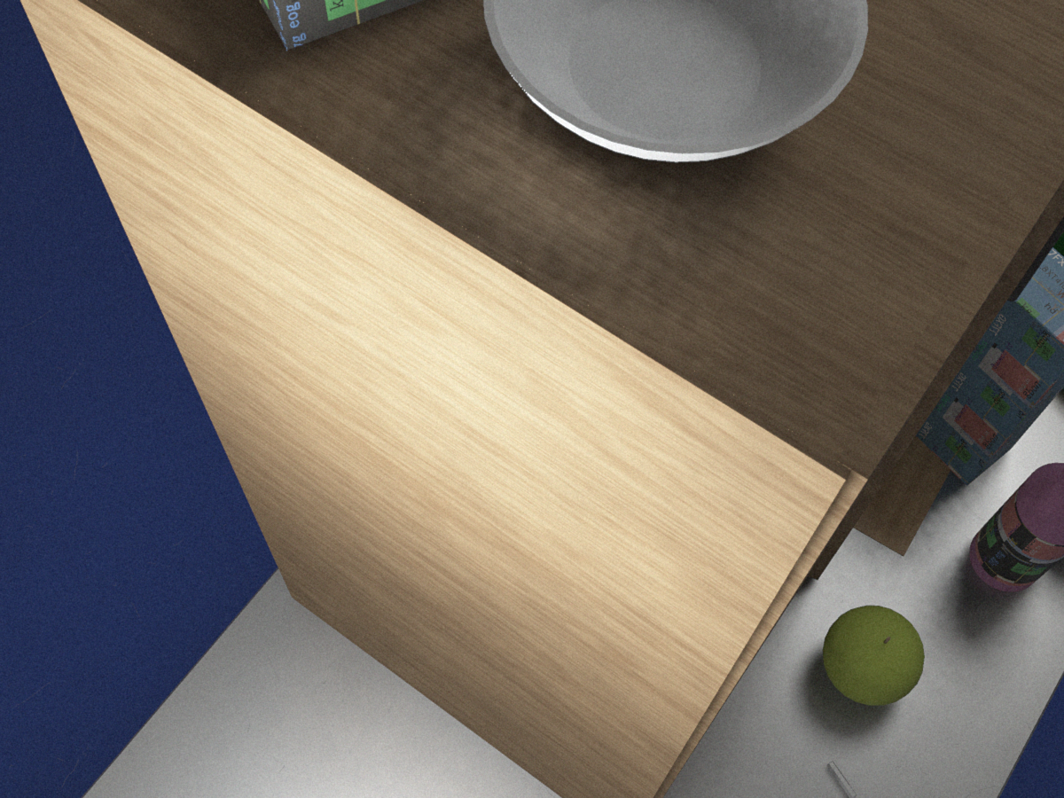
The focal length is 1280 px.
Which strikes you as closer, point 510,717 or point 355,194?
point 355,194

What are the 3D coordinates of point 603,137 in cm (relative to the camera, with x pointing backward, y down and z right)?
(-36.4, -7.4, 2.0)

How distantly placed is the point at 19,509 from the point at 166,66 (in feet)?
4.801

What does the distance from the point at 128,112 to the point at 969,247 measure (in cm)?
29.9

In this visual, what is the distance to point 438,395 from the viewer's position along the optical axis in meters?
0.496

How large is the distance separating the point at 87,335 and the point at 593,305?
163.2cm

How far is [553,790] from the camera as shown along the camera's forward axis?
98.3 centimetres

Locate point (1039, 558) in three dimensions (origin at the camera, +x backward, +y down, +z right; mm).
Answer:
(-1000, 124, 395)

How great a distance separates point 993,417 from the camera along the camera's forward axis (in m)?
1.023

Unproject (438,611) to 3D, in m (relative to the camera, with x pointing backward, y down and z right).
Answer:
(-0.769, 0.127, -0.056)

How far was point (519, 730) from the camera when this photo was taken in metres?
0.890

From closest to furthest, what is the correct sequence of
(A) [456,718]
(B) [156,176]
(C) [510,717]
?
(B) [156,176]
(C) [510,717]
(A) [456,718]

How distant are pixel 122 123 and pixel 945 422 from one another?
79.1 centimetres

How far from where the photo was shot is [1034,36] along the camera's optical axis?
42.8 centimetres

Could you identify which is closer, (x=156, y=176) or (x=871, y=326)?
(x=871, y=326)

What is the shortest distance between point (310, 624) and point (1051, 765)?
1050mm

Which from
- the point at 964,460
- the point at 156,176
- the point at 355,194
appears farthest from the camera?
the point at 964,460

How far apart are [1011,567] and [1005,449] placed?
11.0 centimetres

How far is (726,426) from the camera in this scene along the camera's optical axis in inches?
14.64

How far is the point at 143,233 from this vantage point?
0.570m

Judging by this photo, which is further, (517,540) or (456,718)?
(456,718)

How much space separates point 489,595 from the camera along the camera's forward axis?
0.671 meters

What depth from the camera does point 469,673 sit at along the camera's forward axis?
84.9 centimetres
